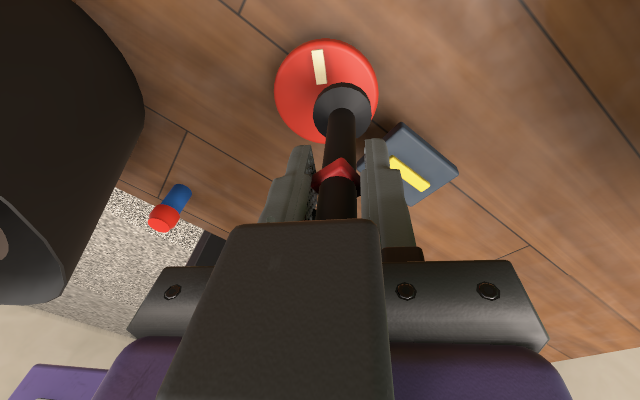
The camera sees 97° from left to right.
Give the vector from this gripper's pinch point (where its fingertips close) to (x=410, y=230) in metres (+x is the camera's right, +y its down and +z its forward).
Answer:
(0.019, 0.030, -0.064)

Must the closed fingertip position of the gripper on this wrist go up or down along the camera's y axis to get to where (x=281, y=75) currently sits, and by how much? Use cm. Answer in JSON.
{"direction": "up", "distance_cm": 8.4}

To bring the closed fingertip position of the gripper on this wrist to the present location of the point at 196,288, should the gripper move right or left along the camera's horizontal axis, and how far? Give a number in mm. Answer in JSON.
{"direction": "left", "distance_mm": 45}

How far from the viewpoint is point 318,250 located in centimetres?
5.1

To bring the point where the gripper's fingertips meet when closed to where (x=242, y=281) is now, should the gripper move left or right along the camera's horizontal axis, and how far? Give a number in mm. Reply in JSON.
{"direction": "left", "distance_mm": 25}

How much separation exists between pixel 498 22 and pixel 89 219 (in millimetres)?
350

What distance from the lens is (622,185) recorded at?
30.7cm

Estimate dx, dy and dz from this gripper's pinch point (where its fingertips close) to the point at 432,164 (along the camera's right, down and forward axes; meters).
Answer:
(0.092, -0.012, 0.101)

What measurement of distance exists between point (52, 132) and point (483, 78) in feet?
1.071

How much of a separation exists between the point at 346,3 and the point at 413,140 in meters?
0.121

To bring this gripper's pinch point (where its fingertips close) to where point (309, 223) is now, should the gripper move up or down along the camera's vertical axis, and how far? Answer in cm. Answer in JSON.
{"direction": "down", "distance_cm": 2.5}

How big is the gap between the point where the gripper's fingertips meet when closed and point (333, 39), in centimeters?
12.2

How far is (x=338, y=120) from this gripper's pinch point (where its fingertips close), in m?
0.030

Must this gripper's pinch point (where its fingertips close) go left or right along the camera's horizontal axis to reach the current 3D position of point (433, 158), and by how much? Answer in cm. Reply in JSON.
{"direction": "right", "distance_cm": 9.1}

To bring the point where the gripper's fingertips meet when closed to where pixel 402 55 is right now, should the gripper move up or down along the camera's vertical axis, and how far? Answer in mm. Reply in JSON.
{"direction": "up", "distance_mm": 104}

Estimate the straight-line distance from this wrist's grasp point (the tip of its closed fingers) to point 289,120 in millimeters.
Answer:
126

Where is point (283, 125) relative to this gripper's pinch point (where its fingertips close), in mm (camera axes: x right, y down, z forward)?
(-50, -59, 145)

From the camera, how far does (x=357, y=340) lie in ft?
0.125

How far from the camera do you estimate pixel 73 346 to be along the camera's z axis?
10.851 ft

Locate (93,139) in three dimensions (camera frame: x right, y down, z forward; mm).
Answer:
(-172, -46, 214)
